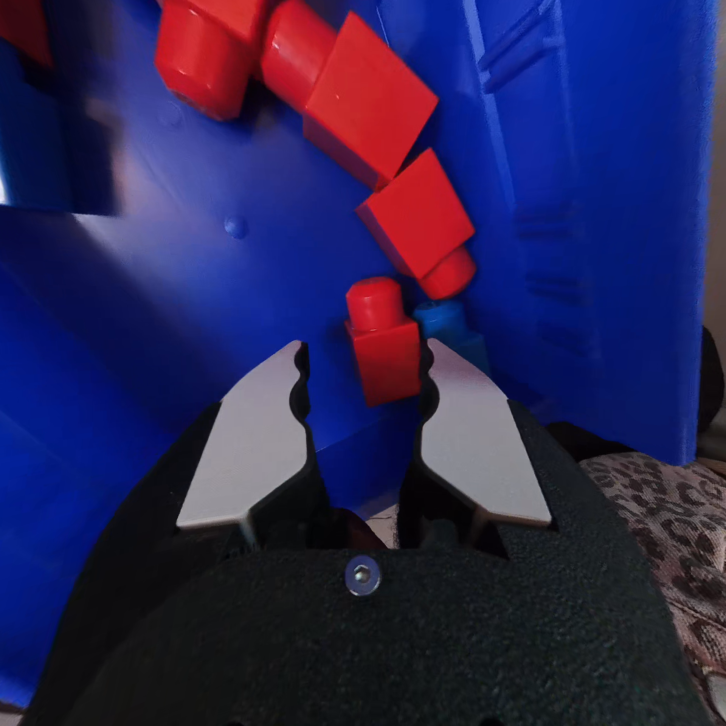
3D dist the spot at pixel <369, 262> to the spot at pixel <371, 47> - 7.6 cm
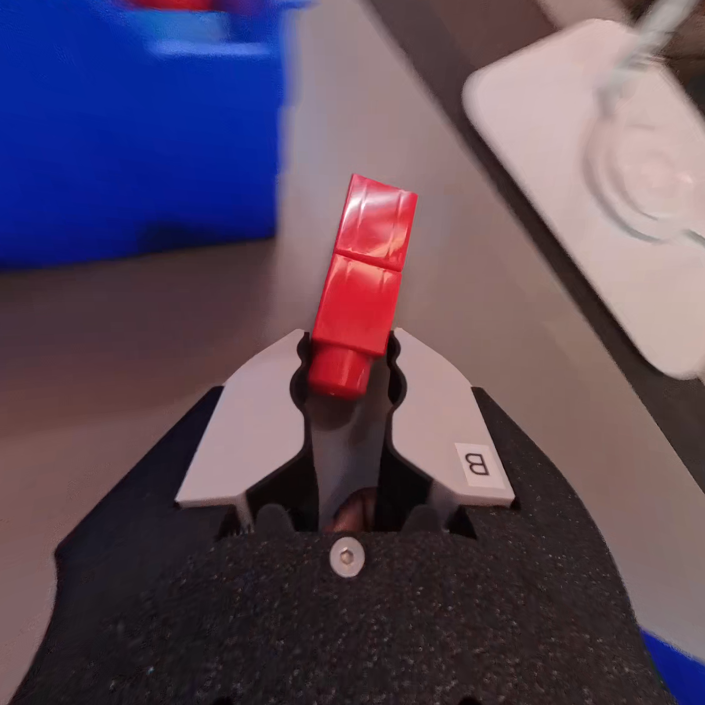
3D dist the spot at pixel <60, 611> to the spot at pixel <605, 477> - 22.3 cm
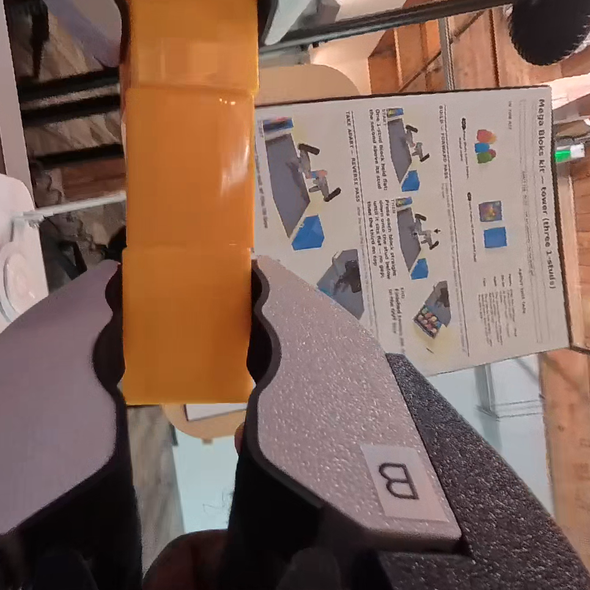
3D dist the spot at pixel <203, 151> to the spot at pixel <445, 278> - 46.7 cm
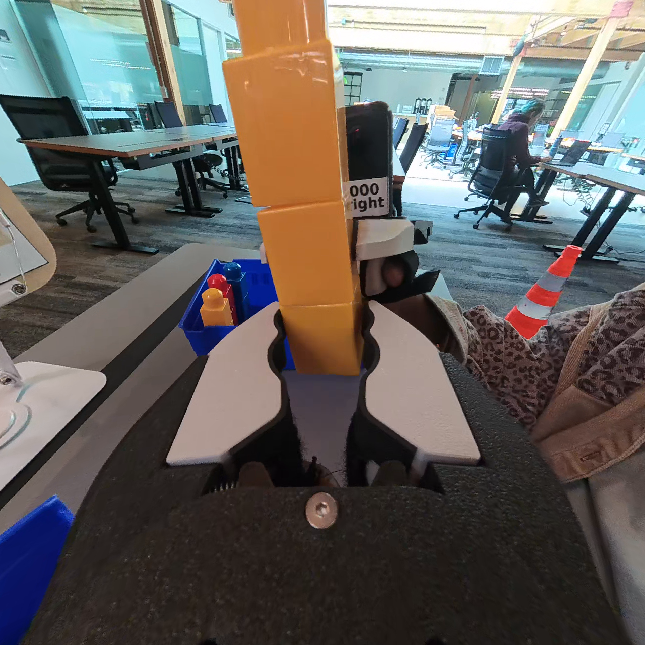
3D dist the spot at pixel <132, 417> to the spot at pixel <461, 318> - 43.0 cm
